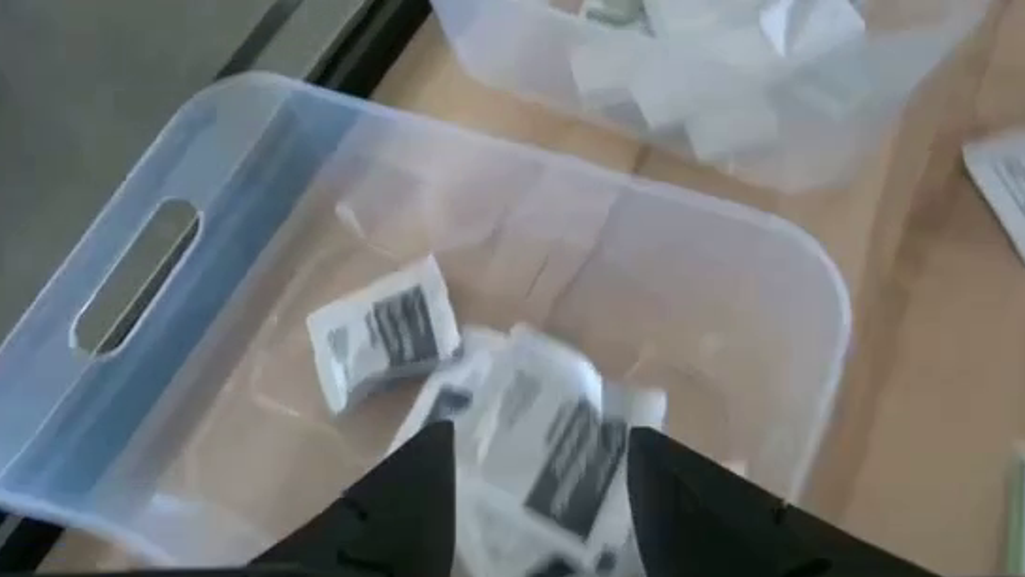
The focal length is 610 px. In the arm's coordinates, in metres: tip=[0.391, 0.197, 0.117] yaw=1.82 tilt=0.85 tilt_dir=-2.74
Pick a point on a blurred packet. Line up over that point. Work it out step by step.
Blurred packet: at (564, 444)
Going straight down, the gripper lands at: (571, 525)
Error right in the picture ≈ -0.001 m
Error up in the picture ≈ 0.022 m
Picture right, in the arm's axes = (cos(yaw), sin(yaw)) = (cos(1.82), sin(1.82)) = (-0.247, 0.969)
Picture up, in the arm's axes = (-sin(yaw), cos(yaw)) = (-0.969, -0.247)
Move = error right × picture right + error up × picture up = -0.001 × (-0.247, 0.969) + 0.022 × (-0.969, -0.247) = (-0.021, -0.006) m
Goal = tip + move = (0.391, 0.197) + (-0.021, -0.006) = (0.370, 0.191) m
Length of the move = √((-0.021)² + (-0.006)²) = 0.022 m
Lined up already (within 0.02 m)? 0.022 ≥ 0.02, so no
